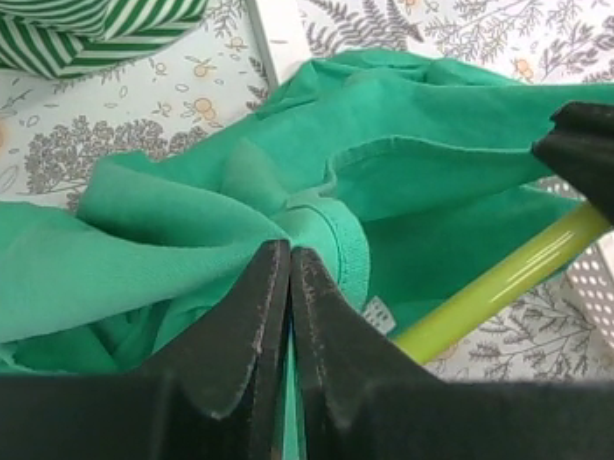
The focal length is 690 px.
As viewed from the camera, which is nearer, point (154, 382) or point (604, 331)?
point (154, 382)

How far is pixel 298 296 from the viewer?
4.41 inches

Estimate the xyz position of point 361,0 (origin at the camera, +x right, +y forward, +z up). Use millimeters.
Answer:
(40, 500, 171)

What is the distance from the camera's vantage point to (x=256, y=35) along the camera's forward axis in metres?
0.472

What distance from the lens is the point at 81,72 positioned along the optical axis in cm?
42.8

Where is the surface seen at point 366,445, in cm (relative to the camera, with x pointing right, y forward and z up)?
(0.3, 3.7, -1.1)

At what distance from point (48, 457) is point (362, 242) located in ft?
0.446

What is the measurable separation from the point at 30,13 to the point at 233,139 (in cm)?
13.9

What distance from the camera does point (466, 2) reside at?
526 millimetres

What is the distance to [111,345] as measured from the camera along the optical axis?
351 millimetres

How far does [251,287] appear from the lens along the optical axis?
0.373 feet

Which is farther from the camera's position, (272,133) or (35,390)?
(272,133)

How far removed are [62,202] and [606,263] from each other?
34.4 cm

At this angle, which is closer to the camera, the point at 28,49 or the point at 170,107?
the point at 28,49

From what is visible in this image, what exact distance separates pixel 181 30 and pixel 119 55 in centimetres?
4.4

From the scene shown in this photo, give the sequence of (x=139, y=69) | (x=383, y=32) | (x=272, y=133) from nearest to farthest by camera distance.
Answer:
(x=272, y=133) → (x=139, y=69) → (x=383, y=32)

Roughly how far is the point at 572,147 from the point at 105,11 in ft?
0.937

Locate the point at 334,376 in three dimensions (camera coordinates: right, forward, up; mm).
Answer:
(3, 79, -16)

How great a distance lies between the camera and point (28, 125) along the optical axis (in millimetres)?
424

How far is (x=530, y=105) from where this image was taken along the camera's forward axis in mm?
280

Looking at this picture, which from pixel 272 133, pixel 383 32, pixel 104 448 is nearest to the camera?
pixel 104 448

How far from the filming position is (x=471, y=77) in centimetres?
46.7
